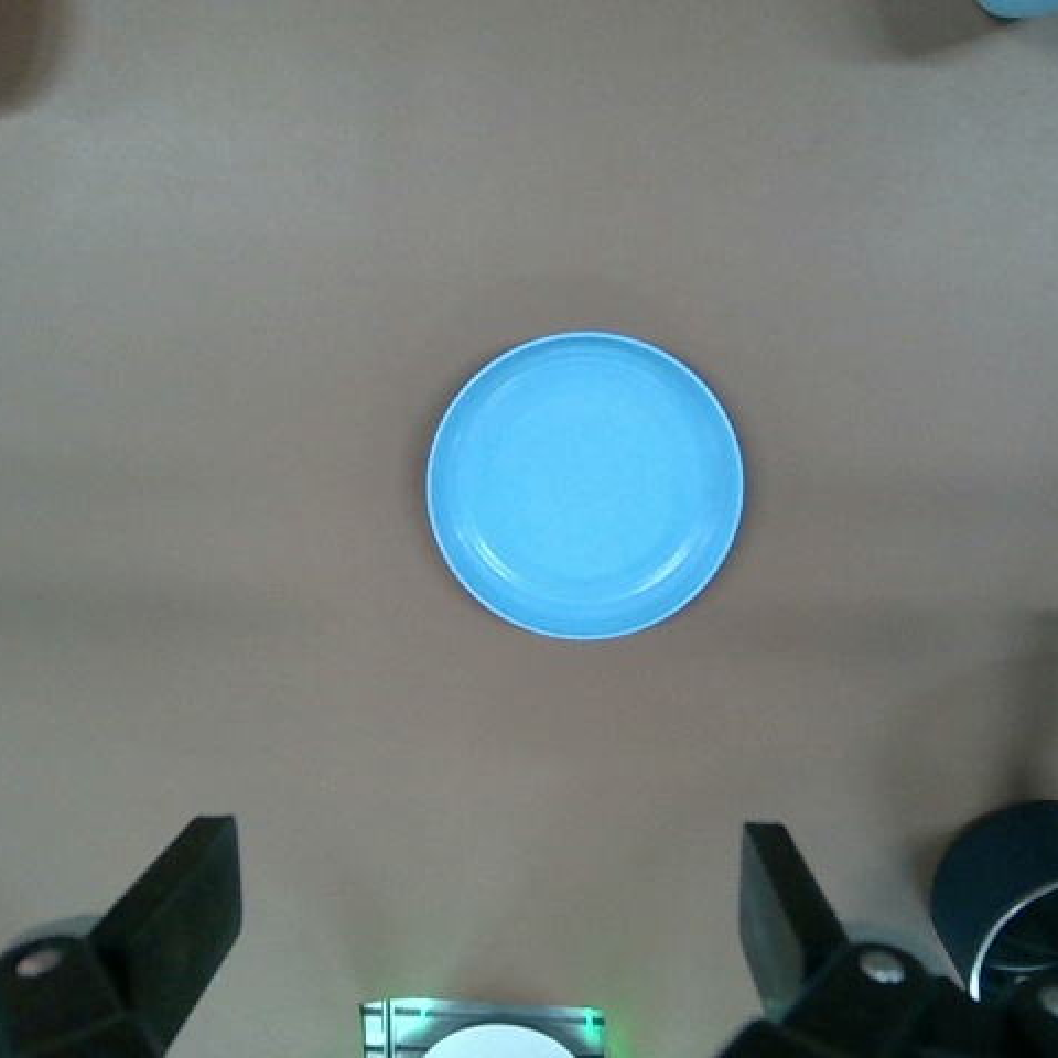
how wide would u say the blue plate at pixel column 585, row 474 is Answer: I'd estimate 19.9cm.
From where this photo was taken, how far away is the blue plate at pixel column 585, row 474? Answer: The camera is 55.1cm from the blue plate at pixel column 585, row 474.
